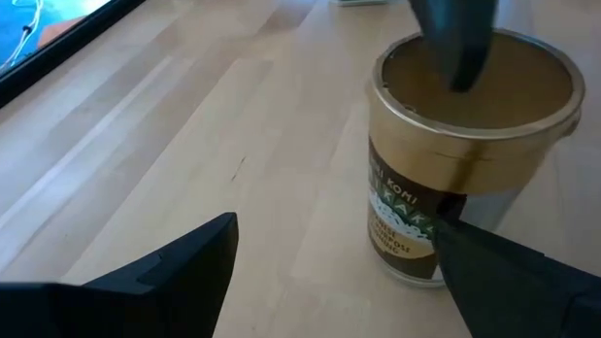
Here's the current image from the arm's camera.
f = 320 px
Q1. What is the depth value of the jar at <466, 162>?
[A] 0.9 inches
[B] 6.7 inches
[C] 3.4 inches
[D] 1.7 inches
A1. [C] 3.4 inches

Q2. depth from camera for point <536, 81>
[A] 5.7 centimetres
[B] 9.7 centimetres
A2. [B] 9.7 centimetres

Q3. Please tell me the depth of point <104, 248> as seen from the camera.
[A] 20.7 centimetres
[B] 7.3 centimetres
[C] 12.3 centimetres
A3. [A] 20.7 centimetres

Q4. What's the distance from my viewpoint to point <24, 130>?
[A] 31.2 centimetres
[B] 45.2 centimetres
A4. [A] 31.2 centimetres

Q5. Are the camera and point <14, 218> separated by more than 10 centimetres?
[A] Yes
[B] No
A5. [A] Yes

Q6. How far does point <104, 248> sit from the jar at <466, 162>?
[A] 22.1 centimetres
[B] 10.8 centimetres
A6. [A] 22.1 centimetres

